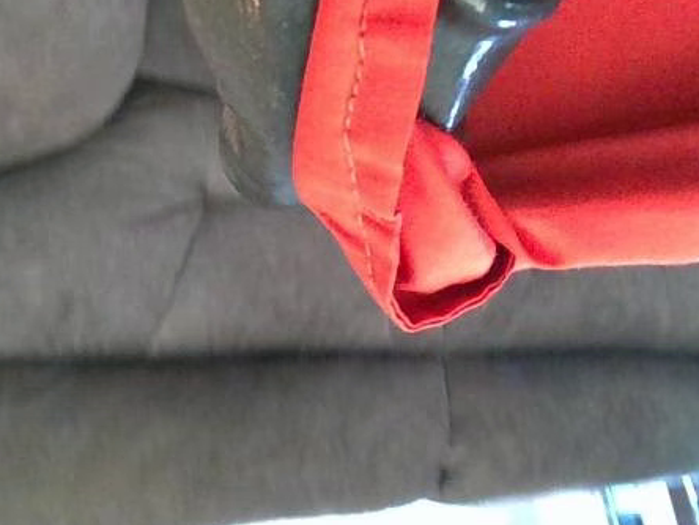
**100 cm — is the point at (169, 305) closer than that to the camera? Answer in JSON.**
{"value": true}

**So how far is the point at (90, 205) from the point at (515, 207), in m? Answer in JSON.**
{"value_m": 0.664}

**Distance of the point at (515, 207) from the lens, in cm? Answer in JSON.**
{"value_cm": 8.3}

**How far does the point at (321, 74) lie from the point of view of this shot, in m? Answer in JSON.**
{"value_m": 0.060}

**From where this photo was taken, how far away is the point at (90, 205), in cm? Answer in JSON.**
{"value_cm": 67.1}

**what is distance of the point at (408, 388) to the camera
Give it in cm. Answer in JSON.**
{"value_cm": 87.4}

